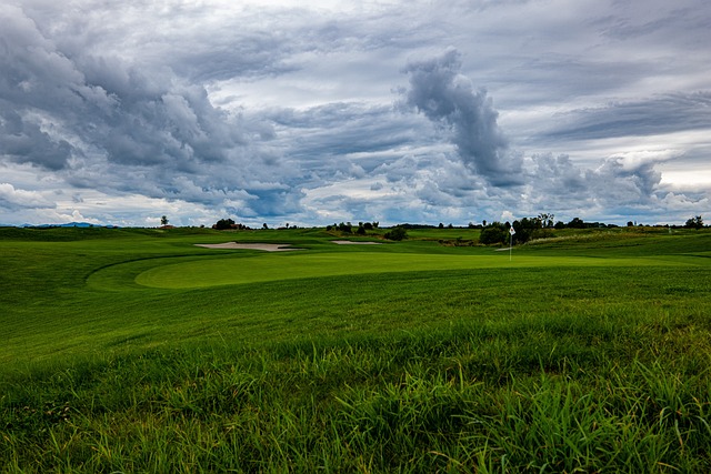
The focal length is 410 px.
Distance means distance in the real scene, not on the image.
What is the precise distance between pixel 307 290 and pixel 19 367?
11.2 meters

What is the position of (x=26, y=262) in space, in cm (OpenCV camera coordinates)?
(-2606, 202, 3269)

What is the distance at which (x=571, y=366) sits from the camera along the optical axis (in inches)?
134

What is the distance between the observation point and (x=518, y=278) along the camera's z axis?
15141mm

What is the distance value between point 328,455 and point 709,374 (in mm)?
2856

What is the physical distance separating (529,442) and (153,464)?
2.17m

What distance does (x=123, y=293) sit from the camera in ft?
74.8

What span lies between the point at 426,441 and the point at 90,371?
3.97 meters

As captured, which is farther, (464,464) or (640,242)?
(640,242)

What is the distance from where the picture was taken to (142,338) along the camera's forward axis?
9648 mm

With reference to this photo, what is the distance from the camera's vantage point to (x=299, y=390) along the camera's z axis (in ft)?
11.1

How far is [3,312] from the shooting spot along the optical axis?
21.3m

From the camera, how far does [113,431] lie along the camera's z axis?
3.07 m

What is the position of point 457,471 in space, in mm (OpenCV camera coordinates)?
(532, 1228, 2164)

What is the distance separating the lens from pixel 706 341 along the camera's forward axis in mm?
3900

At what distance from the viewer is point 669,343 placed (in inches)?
153

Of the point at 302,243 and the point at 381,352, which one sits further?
the point at 302,243

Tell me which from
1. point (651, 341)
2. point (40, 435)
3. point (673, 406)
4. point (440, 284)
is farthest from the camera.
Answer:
point (440, 284)

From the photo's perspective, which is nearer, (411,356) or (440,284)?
(411,356)

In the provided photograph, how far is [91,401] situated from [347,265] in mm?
26104

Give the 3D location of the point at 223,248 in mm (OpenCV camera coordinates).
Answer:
(-19618, 1655, 61562)

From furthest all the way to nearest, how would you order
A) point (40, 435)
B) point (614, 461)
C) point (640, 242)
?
point (640, 242) → point (40, 435) → point (614, 461)

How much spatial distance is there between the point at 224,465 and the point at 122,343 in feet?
26.8
